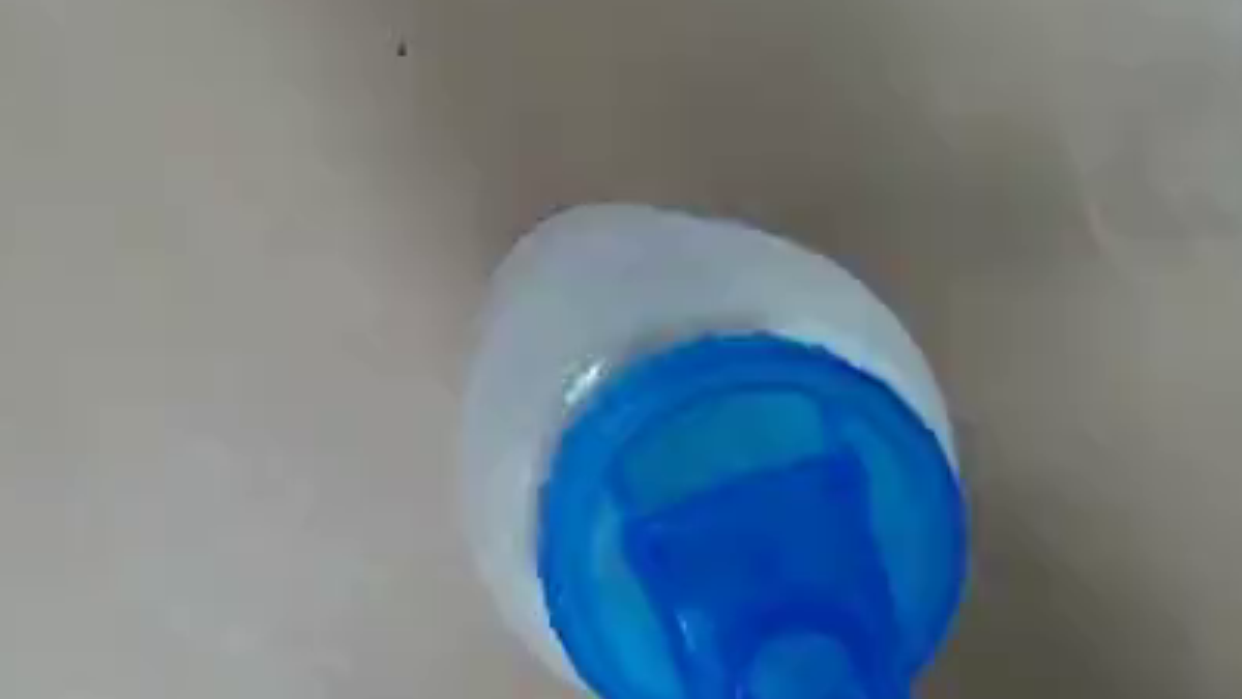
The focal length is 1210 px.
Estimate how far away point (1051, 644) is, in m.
0.436
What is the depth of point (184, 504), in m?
0.420
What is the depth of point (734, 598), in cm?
16.4
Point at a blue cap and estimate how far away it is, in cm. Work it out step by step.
Location: (749, 501)
Opposite edges: (541, 521), (948, 619)
Span in pixels = √((948 − 541)² + (619 − 521)²) = 419 px
True span ≈ 6.1 cm
Distance from the camera = focal length × true span ÷ span in pixels = 1210 × 6.1 ÷ 419 = 17.6 cm
